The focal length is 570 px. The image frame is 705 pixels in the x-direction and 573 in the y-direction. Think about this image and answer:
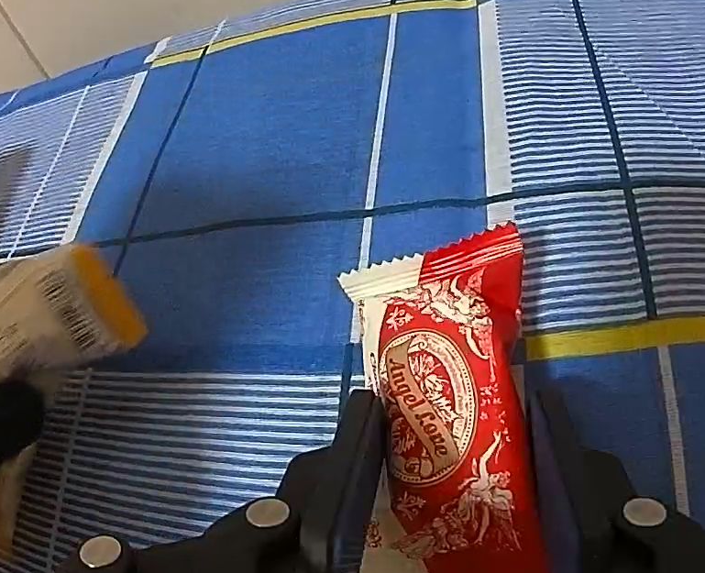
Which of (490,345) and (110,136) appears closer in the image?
(490,345)

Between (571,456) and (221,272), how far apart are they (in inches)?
4.85

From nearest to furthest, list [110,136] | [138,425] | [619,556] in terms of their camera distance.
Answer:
[619,556], [138,425], [110,136]

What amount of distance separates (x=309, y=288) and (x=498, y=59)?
10.8cm

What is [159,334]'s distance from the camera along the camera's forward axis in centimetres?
17.4

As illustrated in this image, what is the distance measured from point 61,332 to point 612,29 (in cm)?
21.3

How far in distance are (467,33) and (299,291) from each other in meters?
0.122

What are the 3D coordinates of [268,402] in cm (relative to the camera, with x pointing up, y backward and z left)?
(-3.1, -14.9, 2.3)

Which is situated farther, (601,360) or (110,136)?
(110,136)

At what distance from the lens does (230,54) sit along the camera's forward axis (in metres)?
0.246

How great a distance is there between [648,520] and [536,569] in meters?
0.035

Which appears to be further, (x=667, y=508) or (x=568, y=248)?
(x=568, y=248)

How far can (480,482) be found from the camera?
10.6 cm

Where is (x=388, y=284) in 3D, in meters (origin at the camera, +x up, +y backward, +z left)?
(0.000, -0.140, -0.009)

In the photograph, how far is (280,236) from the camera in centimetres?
17.8

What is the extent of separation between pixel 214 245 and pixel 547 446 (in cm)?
12.8

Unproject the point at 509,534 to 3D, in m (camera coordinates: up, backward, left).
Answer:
(-0.050, -0.101, -0.029)

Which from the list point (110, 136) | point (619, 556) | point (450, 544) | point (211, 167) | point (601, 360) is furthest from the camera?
point (110, 136)

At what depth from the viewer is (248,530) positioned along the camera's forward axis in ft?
0.258

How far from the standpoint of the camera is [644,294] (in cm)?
12.9

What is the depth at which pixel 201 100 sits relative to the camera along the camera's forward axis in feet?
0.765

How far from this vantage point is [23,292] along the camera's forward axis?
5.64 inches

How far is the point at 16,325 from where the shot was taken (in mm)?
139
